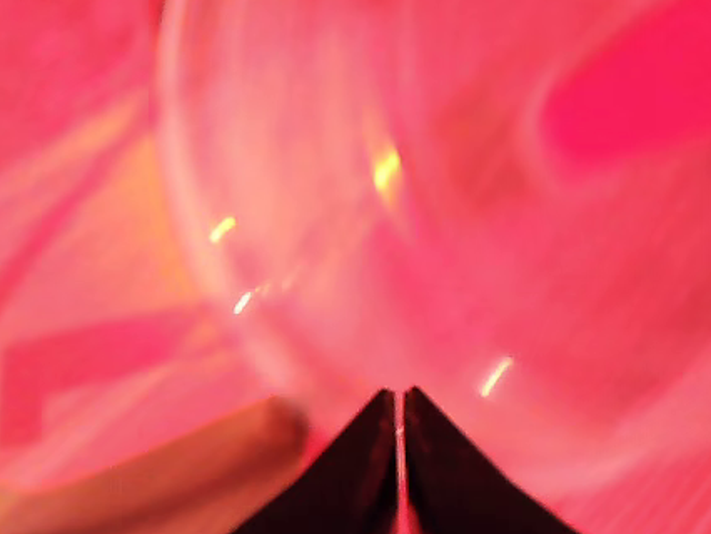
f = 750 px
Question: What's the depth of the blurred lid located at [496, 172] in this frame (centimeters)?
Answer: 19.7 centimeters

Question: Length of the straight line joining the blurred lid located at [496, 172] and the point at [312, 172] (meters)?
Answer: 0.051 meters

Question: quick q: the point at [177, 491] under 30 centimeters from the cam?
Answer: Yes

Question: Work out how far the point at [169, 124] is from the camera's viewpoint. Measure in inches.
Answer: 6.6 inches

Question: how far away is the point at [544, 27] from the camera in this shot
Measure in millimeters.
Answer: 208 millimeters

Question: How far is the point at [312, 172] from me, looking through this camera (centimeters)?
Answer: 17.8 centimeters

